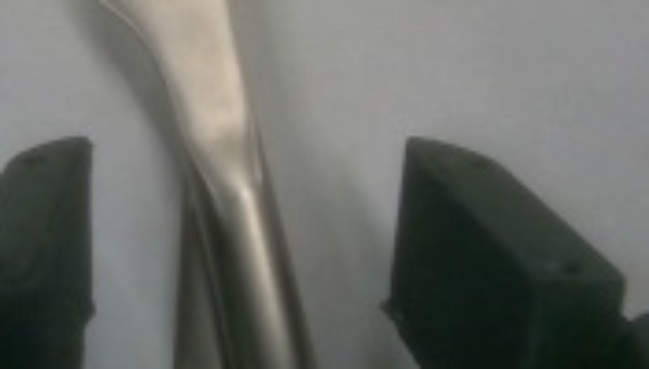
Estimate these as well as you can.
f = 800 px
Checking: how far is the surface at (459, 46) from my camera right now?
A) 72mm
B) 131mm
B
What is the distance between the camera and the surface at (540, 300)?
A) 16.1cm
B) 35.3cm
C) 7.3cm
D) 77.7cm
C
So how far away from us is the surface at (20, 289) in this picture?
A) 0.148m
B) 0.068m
B
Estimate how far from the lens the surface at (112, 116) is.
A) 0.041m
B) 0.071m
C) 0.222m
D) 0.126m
D
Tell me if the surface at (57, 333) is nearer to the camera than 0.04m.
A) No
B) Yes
A
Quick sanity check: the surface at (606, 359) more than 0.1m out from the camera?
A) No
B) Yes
A
